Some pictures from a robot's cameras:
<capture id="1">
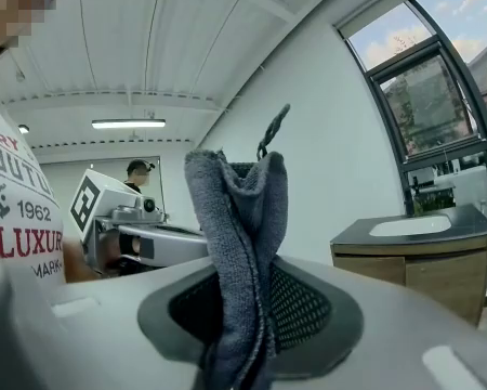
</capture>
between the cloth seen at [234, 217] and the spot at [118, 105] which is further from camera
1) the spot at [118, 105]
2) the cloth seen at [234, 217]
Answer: 1)
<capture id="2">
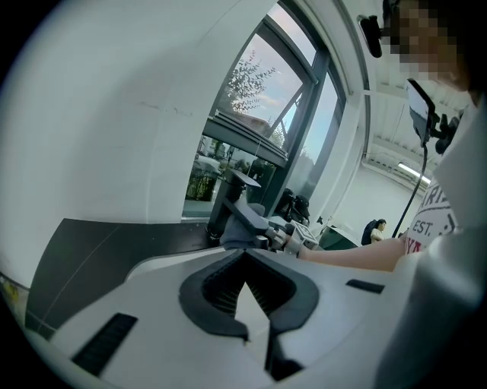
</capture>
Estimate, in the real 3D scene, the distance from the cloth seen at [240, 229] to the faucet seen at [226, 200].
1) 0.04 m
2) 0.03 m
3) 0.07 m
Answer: 3)
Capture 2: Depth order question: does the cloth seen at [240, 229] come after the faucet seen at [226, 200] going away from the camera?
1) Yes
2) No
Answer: 2)
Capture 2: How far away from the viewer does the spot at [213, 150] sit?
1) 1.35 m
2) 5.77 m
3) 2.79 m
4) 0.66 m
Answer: 4)
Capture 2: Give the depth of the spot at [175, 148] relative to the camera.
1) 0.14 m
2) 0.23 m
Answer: 2)
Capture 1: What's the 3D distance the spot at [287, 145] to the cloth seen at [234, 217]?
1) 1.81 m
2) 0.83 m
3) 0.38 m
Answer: 1)
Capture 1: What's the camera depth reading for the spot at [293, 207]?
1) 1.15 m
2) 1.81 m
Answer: 2)
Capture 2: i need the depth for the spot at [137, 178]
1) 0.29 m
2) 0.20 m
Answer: 2)
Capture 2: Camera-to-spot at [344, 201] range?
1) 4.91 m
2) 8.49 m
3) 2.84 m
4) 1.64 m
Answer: 3)
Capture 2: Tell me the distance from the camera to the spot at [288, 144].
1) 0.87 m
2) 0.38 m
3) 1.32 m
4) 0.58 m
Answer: 1)
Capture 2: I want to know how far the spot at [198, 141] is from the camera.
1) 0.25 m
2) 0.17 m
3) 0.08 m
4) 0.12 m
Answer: 1)
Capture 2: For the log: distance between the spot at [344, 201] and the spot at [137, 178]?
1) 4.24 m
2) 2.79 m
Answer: 1)
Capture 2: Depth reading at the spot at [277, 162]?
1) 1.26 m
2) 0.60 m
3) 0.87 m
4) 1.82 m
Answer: 3)
